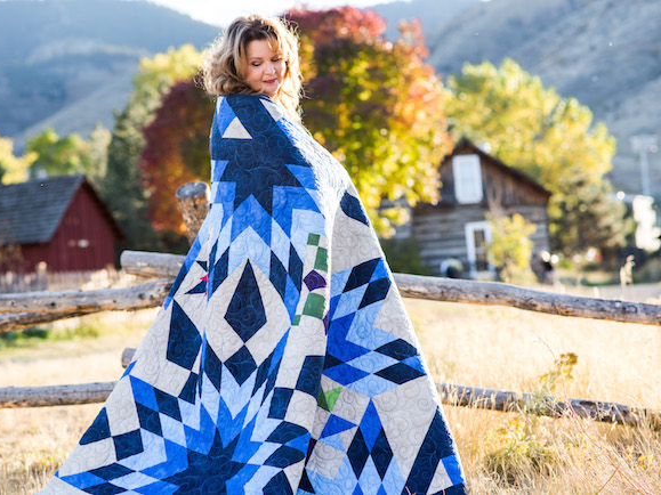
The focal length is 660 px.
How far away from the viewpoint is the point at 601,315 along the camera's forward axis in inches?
132

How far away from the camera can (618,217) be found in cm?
3440

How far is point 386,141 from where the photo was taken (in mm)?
13599

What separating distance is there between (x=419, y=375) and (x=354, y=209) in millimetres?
714

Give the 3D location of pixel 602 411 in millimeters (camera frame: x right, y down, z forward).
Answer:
(1320, 796, 3251)

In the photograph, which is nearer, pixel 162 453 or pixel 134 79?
pixel 162 453

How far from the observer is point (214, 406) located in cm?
239

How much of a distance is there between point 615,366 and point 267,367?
236 centimetres

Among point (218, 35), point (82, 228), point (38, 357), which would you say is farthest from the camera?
point (82, 228)

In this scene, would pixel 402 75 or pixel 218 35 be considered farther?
pixel 402 75

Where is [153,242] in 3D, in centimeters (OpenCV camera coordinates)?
(-677, -20, 2530)

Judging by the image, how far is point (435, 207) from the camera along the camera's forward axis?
76.6 ft

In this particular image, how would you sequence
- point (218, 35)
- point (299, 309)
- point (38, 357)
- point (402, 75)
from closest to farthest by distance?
point (299, 309) < point (218, 35) < point (38, 357) < point (402, 75)

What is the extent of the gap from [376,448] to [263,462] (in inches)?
18.3

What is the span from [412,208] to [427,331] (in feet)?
60.9

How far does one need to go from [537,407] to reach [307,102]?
1081cm

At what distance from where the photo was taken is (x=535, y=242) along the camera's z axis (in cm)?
2455

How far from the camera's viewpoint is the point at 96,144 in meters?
38.7

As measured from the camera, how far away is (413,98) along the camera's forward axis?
45.3ft

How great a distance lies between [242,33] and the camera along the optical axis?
8.61ft

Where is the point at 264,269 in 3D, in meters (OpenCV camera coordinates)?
(-0.24, 0.08, 2.44)

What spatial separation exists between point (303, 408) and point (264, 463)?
0.22 m
